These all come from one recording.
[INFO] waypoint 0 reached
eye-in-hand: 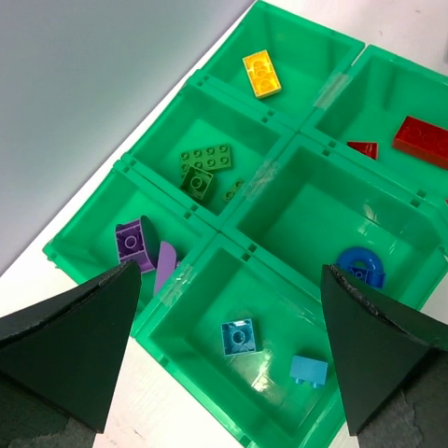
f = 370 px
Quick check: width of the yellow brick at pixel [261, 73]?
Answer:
1.3 inches
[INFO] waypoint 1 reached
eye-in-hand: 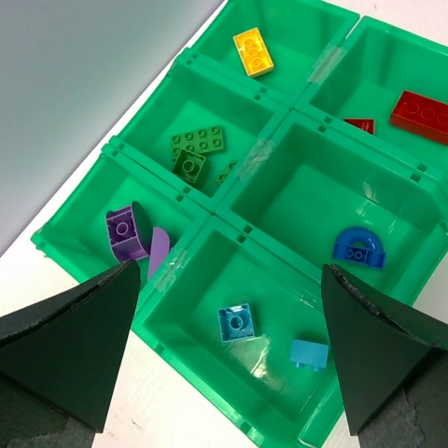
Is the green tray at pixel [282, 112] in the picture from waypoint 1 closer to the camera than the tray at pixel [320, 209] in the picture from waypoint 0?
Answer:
yes
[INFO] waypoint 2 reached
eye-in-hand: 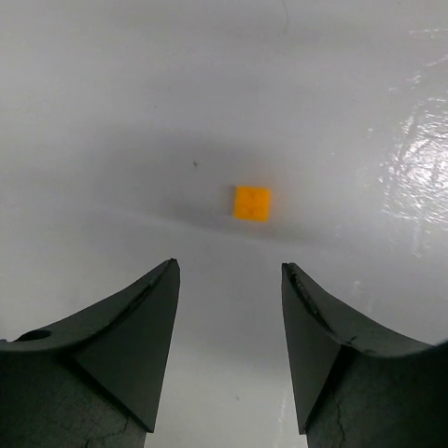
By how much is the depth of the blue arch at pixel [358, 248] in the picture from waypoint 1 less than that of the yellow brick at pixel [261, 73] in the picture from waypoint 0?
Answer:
4.4 inches
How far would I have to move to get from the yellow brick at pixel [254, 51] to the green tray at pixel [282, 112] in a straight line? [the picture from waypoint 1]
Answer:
5.8 inches
